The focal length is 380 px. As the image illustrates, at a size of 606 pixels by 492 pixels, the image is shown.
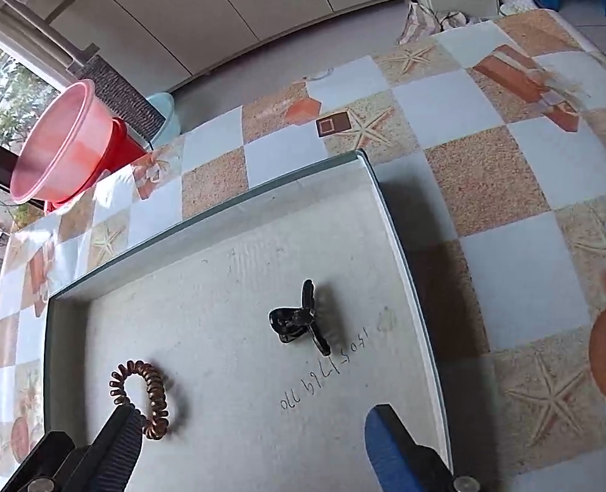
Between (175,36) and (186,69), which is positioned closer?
(175,36)

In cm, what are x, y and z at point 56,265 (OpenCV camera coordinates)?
(-26.7, 1.1, 34.6)

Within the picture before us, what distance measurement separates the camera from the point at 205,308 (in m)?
0.243

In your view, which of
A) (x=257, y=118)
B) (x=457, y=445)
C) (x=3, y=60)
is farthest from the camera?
(x=3, y=60)

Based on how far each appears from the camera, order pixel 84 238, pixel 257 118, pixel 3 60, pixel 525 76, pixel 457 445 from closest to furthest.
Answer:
pixel 457 445 → pixel 525 76 → pixel 257 118 → pixel 84 238 → pixel 3 60

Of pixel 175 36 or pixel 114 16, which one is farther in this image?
pixel 175 36

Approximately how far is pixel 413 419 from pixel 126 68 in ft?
4.686

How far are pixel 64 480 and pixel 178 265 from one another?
0.703ft

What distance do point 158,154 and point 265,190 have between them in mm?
184

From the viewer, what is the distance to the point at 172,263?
0.273m

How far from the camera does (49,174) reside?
0.722 m

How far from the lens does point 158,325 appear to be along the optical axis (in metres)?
0.254

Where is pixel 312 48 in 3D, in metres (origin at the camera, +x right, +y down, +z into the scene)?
(0.053, -0.700, 1.189)

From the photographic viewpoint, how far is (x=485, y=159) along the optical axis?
0.694 ft

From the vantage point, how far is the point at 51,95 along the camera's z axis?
1146 millimetres

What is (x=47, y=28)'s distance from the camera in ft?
2.798

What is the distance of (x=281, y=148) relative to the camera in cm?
28.0

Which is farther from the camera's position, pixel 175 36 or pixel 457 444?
pixel 175 36

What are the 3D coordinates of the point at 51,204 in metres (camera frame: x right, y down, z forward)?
(-0.723, -0.156, 0.918)

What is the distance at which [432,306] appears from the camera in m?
0.193

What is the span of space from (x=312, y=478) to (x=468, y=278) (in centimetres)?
13.8

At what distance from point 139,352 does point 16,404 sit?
20.4cm

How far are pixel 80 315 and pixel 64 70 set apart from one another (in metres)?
1.232
